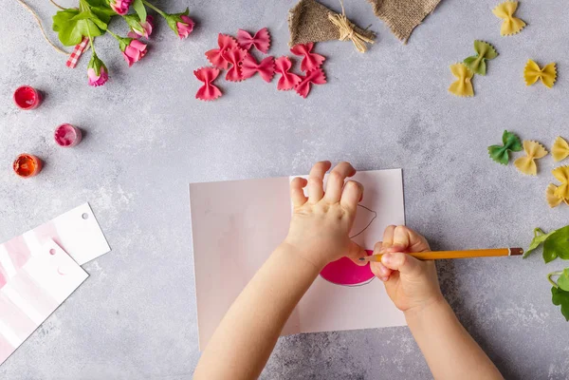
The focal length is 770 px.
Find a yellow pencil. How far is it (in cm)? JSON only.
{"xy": [456, 254], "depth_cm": 78.6}
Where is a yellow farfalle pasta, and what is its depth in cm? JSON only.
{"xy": [530, 158], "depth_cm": 83.8}
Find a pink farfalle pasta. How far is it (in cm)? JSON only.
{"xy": [254, 40], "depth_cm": 84.0}
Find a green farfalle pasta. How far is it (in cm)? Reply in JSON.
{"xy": [504, 148], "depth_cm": 83.7}
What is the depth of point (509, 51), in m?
0.846
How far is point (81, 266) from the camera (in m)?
0.848
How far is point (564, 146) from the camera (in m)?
0.839
